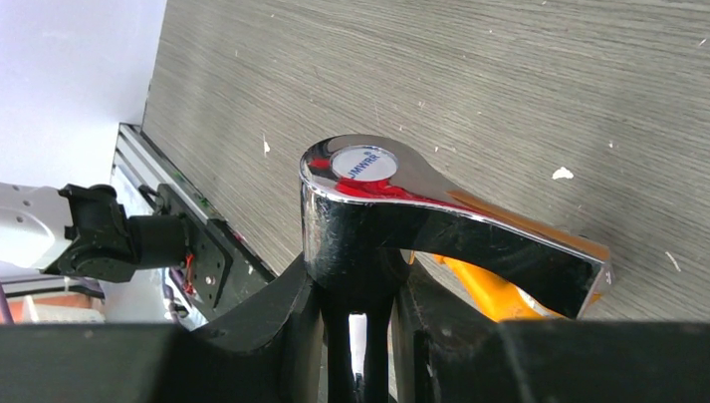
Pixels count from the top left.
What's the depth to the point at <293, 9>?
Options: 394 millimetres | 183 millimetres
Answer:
394 millimetres
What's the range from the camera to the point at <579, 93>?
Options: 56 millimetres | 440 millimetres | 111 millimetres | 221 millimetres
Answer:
221 millimetres
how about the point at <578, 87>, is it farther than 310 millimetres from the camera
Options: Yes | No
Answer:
No
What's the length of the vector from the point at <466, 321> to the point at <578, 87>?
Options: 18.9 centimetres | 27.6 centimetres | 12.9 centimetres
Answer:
18.9 centimetres
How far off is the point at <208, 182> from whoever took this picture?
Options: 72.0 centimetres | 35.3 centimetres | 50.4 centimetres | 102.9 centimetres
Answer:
50.4 centimetres
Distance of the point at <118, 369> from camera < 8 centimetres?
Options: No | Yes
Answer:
Yes
